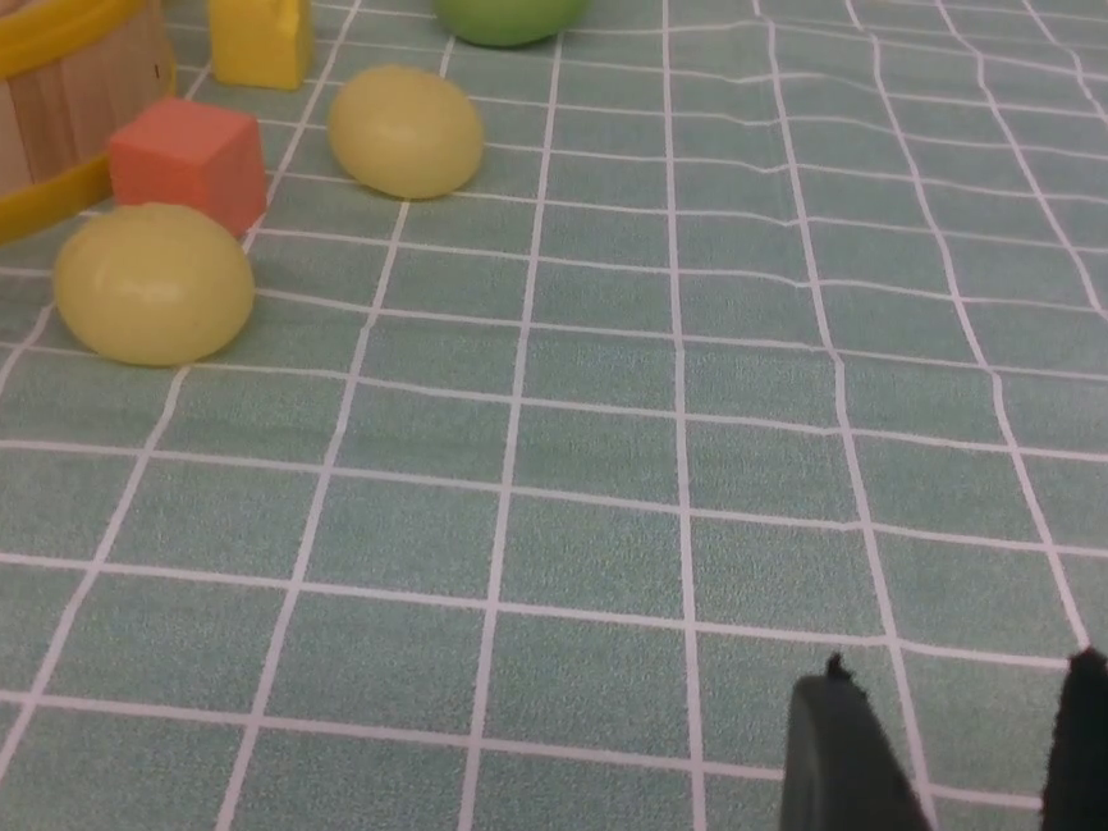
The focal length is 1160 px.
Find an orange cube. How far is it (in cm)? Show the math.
Position in the image: (186, 155)
Edges: (112, 140), (266, 181)
Size in the image = √((266 − 112)² + (181 − 140)²) = 159 px
Physical size ≈ 5.2 cm
Distance = focal length × physical size / size in the image = 1160 × 5.2 / 159 = 37.9 cm
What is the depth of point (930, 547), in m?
0.292
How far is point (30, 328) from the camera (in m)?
0.357
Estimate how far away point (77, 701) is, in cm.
25.4
